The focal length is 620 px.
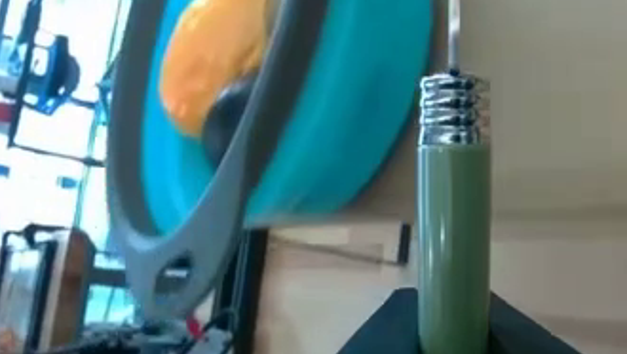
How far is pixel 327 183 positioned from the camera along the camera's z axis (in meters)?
0.236

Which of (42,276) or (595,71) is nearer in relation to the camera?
(595,71)

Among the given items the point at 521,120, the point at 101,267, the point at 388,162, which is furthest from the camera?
the point at 101,267

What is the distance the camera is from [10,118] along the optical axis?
445.8 cm

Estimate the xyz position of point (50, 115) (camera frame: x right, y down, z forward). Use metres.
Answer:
(-1.786, -0.413, 4.560)

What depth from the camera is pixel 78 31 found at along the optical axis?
4.650 meters

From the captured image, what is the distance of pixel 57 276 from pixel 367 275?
123.0cm

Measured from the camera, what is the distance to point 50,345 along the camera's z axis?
149.2 cm

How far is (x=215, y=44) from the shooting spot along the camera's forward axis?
0.964ft

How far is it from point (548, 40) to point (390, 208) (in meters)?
0.091

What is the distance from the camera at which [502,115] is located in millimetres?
208

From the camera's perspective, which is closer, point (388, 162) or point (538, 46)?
point (538, 46)

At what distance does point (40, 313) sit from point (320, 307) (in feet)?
4.071

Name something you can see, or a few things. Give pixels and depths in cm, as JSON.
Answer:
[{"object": "green-handled knife", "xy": [453, 240], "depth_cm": 8.4}]

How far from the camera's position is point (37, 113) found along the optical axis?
14.838 ft

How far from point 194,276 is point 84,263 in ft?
4.791

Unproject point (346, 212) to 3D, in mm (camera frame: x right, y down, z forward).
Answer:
(15, 16, 275)

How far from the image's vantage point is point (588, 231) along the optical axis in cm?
33.4
